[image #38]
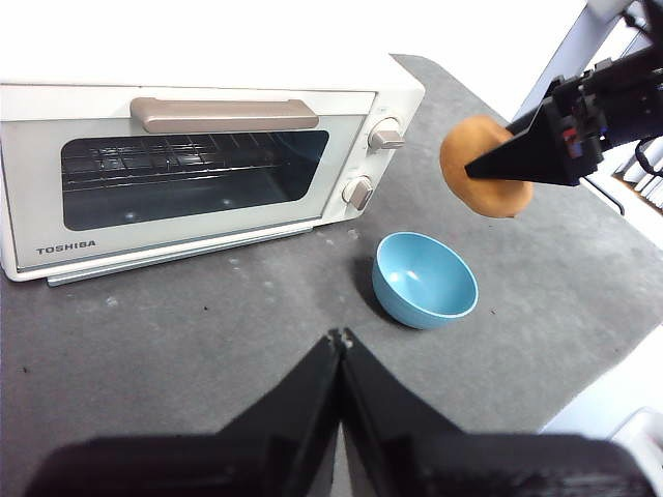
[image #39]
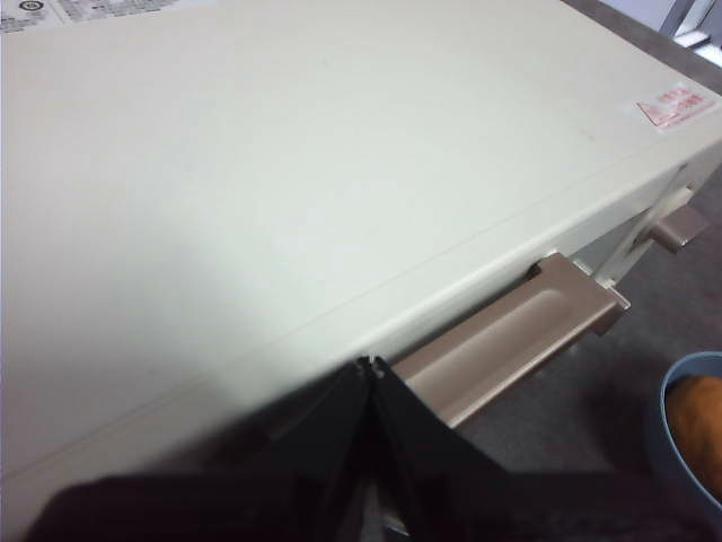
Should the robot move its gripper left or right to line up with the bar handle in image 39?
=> right
